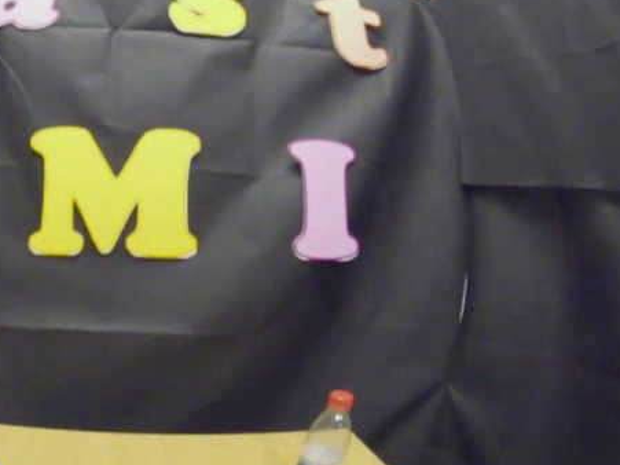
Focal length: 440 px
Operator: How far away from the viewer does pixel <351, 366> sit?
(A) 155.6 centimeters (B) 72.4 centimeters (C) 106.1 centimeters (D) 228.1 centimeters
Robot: (C)
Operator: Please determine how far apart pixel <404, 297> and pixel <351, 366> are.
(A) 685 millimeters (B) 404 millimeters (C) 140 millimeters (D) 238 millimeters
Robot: (D)
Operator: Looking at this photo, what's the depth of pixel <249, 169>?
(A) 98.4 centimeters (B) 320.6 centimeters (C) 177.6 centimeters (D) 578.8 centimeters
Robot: (A)
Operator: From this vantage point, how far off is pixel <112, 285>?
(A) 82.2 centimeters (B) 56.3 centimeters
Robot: (A)
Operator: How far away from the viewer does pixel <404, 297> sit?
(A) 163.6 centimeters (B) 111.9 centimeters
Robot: (B)
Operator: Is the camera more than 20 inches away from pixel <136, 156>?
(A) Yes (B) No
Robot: (A)
